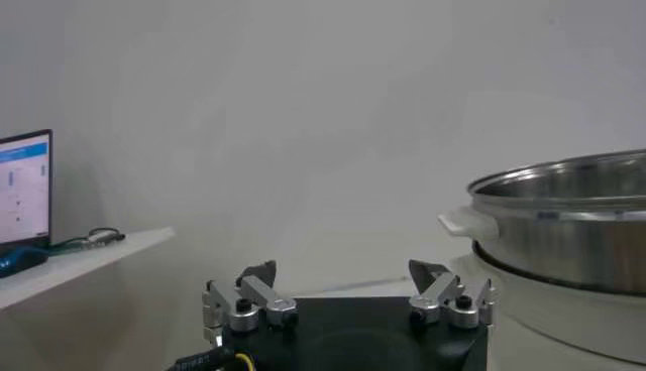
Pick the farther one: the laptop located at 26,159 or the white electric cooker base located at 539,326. the laptop
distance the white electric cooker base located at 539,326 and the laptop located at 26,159 950 millimeters
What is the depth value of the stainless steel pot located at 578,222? 250 millimeters
